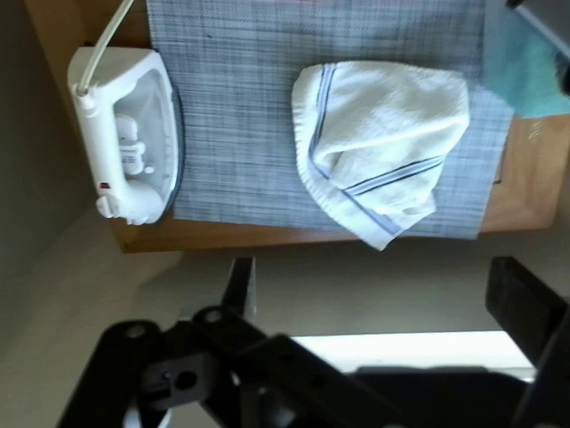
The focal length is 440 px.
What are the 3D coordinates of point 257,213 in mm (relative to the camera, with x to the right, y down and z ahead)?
(-41, -1, 645)

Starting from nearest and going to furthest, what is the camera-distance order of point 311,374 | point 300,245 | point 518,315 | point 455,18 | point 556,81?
point 311,374
point 518,315
point 556,81
point 455,18
point 300,245

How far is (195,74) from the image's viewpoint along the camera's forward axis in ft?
1.80

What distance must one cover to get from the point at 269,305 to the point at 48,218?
55.1cm

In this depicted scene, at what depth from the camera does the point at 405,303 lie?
65.8 cm

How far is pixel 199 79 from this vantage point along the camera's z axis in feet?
1.81

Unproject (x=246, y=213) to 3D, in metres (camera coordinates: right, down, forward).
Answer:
(-0.057, 0.000, 0.646)

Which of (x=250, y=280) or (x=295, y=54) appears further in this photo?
(x=295, y=54)

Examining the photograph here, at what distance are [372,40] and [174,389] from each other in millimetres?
486

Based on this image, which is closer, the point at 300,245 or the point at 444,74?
the point at 444,74

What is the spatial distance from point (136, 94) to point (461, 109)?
0.39m

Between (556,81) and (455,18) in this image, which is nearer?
(556,81)

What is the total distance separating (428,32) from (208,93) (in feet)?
0.90

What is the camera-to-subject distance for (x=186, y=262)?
31.55 inches

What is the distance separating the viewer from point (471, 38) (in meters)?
0.50

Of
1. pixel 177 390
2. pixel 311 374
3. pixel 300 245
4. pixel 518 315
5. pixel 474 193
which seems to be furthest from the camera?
pixel 300 245

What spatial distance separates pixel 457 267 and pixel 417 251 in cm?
7.1

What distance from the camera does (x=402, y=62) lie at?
51.9 centimetres

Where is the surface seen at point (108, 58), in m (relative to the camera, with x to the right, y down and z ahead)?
(-0.194, -0.170, 0.483)

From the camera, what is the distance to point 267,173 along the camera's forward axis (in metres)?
0.61

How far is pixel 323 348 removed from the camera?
24.23 inches

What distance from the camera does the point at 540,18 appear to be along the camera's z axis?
362 millimetres

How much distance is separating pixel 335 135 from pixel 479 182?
22.6 centimetres
